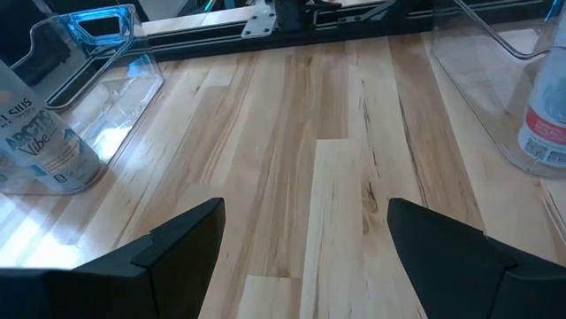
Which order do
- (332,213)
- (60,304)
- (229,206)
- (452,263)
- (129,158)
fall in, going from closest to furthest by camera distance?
(60,304)
(452,263)
(332,213)
(229,206)
(129,158)

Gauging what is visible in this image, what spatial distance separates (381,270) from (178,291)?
0.171 metres

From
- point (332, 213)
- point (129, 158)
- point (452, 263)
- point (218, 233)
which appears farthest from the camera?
point (129, 158)

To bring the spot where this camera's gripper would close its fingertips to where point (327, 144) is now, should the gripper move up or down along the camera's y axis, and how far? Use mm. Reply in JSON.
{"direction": "up", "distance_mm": 37}

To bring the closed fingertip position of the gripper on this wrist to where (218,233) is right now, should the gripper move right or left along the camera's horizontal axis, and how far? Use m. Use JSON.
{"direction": "left", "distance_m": 0.033}

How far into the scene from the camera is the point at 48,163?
0.940 feet

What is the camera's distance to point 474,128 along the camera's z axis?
10.62 inches

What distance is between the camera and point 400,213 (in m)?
0.098

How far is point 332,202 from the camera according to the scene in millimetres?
248

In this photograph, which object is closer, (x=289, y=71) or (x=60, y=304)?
(x=60, y=304)

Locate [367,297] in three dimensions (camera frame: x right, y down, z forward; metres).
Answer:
(0.056, 0.092, 0.195)

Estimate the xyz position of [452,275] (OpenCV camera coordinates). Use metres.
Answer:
(0.043, 0.029, 0.073)

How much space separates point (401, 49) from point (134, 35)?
0.354 meters

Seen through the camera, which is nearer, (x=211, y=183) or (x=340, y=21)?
(x=211, y=183)

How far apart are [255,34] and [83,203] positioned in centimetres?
32.6

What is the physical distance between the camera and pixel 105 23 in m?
0.416

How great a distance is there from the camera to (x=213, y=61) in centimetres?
46.0

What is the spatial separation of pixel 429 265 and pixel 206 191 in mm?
236

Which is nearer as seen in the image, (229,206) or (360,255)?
(360,255)

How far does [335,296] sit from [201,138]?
0.230 metres

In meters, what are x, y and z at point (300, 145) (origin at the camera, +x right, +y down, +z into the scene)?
(0.016, -0.017, 0.300)

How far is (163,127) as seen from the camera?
371mm

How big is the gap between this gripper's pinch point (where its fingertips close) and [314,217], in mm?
137

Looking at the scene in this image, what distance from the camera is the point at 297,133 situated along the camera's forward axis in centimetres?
31.3

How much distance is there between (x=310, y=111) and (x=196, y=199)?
0.160m

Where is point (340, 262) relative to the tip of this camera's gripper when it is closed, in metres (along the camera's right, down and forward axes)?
(0.032, 0.056, 0.104)

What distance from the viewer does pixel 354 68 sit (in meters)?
0.371
